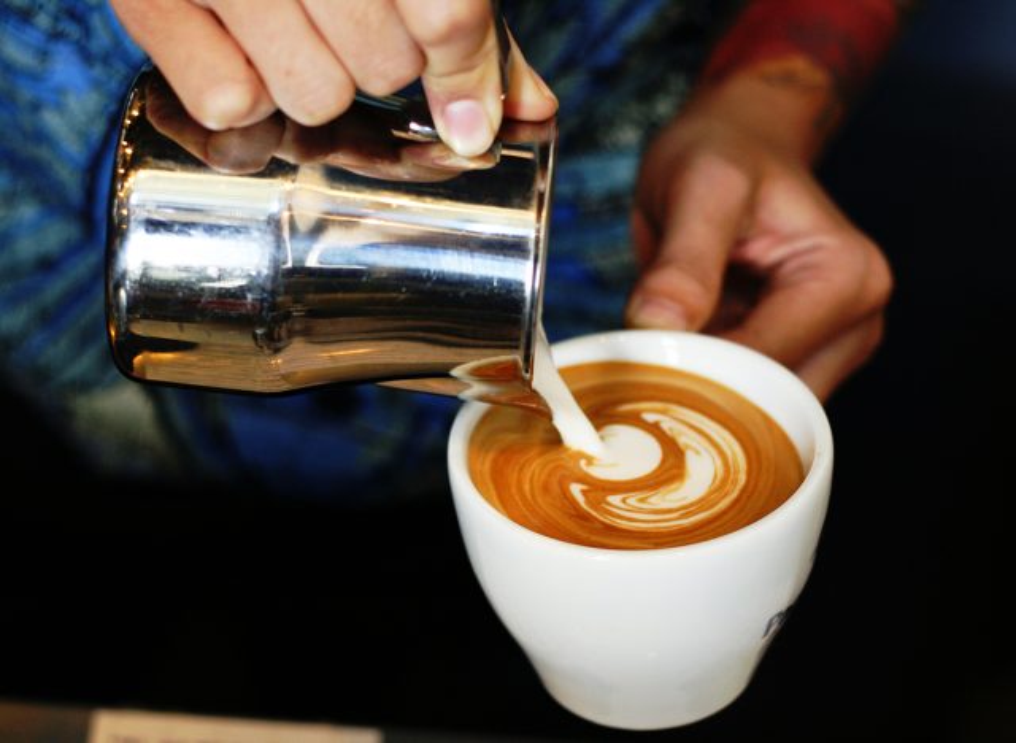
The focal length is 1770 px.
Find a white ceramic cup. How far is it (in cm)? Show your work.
Position in the image: (654, 594)
Edges: (559, 702), (788, 372)
Apparent span = √((788 - 559)² + (702 - 372)²) = 402 px
Real span ≈ 10.1 cm
Distance = focal length · real span / apparent span = 1770 · 10.1 / 402 = 44.5 cm
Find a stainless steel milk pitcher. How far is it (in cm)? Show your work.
Position in the image: (326, 251)
Edges: (110, 235), (542, 267)
Apparent span = √((542 - 110)² + (267 - 235)²) = 433 px
Real span ≈ 10.2 cm
Distance = focal length · real span / apparent span = 1770 · 10.2 / 433 = 41.7 cm
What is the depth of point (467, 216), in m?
0.417
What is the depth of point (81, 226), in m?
0.601
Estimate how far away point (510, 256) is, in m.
0.415
